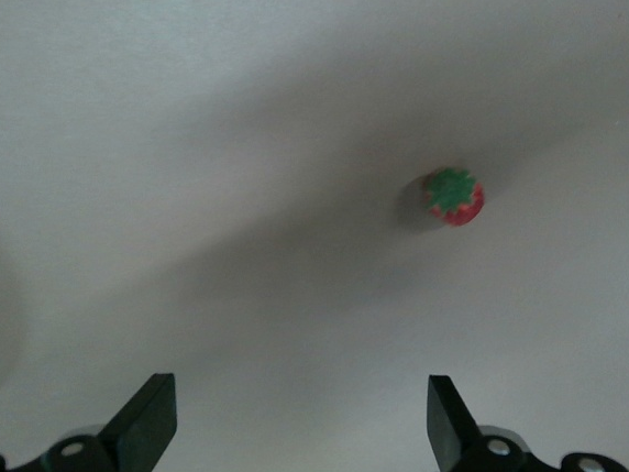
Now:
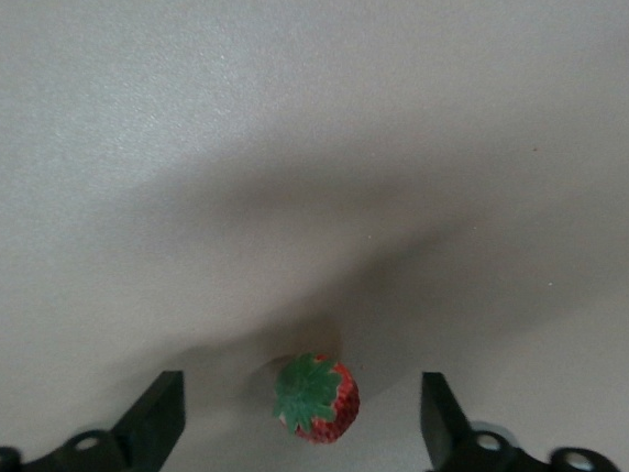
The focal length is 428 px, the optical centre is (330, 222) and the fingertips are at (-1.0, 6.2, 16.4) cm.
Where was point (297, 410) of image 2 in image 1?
[449, 199]
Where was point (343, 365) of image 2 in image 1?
[474, 175]
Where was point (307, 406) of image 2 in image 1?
[455, 196]
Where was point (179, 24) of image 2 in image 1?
out of view
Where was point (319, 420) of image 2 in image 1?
[463, 205]
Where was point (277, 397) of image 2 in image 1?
[433, 194]
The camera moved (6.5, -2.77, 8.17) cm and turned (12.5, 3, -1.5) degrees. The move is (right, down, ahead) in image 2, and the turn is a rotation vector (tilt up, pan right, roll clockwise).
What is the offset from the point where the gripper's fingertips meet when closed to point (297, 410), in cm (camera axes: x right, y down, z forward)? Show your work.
Match in image 1: (449, 199)
Lens distortion: small
Corrected for the turn = (449, 199) rotated by (-12.5, -3, 1.5) degrees = (426, 296)
Parallax in x = 426 - 297 = 129 px
Pixels from centre = 426 - 330 = 96 px
Depth = (focal length * move right - pixels from centre * move ahead) / parallax = (428 * 6.5 - 96 * 8.17) / 129 = (2782 - 784.32) / 129 = 1997.68 / 129 = 15.5 cm
Right of the camera = (x - centre x) * depth / focal length = (297 - 330) * 15.5 / 428 = -1.2 cm
Down from the camera = (y - centre y) * depth / focal length = (410 - 222) * 15.5 / 428 = 6.8 cm
From the fingertips = (right, down, depth) - fingertips = (-1.2, 6.8, 15.5) - (-1.0, 6.2, 16.4) = (-0.2, 0.6, -0.9) cm
Between the fingers? yes
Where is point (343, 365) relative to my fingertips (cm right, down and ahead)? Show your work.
Match in image 1: (474, 175)
Lens distortion: small
Corrected for the turn = (474, 175) rotated by (-12.5, -3, 1.5) degrees = (449, 272)
Parallax in x = 449 - 343 = 106 px
Pixels from centre = 449 - 330 = 119 px
Depth = (focal length * move right - pixels from centre * move ahead) / parallax = (428 * 6.5 - 119 * 8.17) / 106 = (2782 - 972.23) / 106 = 1809.77 / 106 = 17.1 cm
Right of the camera = (x - centre x) * depth / focal length = (343 - 330) * 17.1 / 428 = 0.5 cm
Down from the camera = (y - centre y) * depth / focal length = (365 - 222) * 17.1 / 428 = 5.7 cm
From the fingertips = (right, down, depth) - fingertips = (0.5, 5.7, 17.1) - (-1.0, 6.2, 16.4) = (1.5, -0.5, 0.7) cm
Between the fingers? maybe
